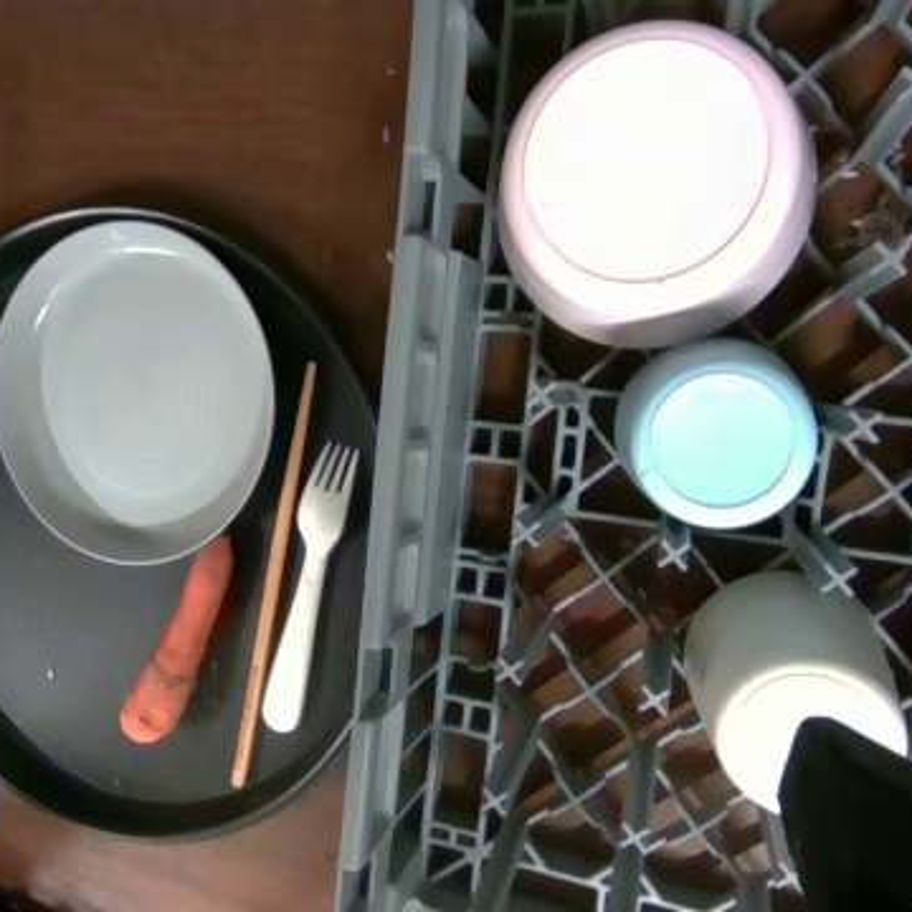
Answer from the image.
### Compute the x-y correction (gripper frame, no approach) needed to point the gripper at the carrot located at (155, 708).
0.122 m to the left / 0.240 m down

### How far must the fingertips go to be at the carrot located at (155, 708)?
0.387 m

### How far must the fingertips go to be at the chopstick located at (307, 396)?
0.339 m

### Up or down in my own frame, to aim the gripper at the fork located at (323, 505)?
down

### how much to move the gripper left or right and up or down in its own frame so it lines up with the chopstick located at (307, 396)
0.037 m to the left / 0.078 m down

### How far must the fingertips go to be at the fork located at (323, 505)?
0.328 m

